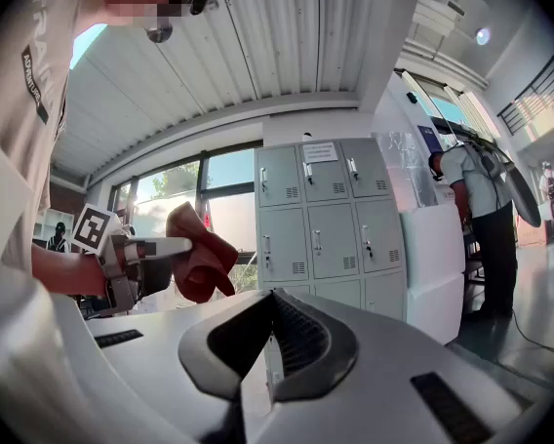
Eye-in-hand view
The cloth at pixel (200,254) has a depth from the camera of 21.5 centimeters.
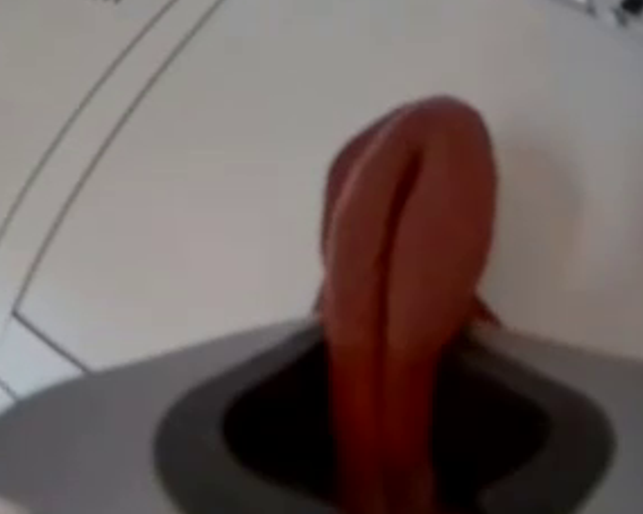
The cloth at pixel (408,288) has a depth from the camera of 8.6 centimeters.
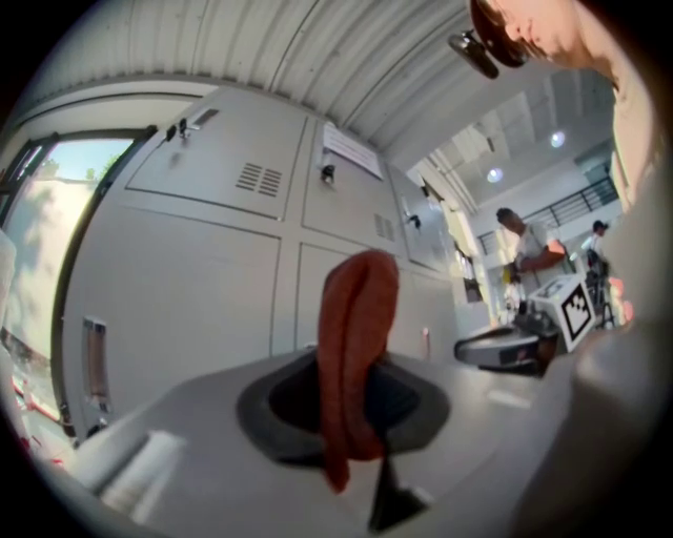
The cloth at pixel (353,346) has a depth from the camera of 7.6 centimeters.
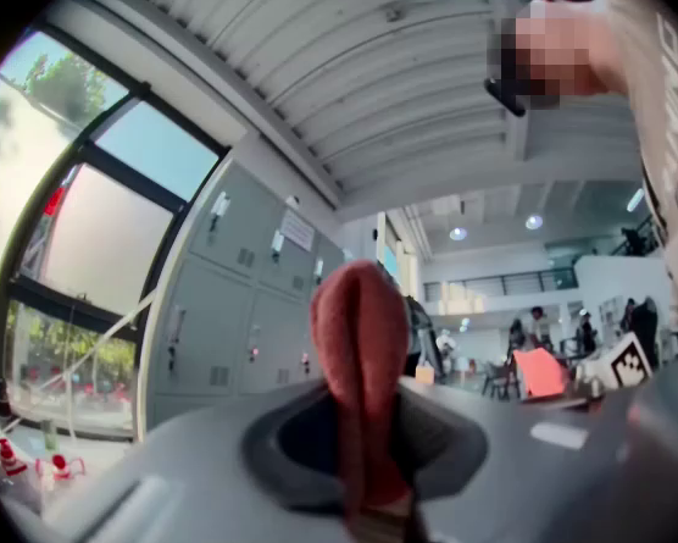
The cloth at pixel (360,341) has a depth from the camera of 8.6 centimeters.
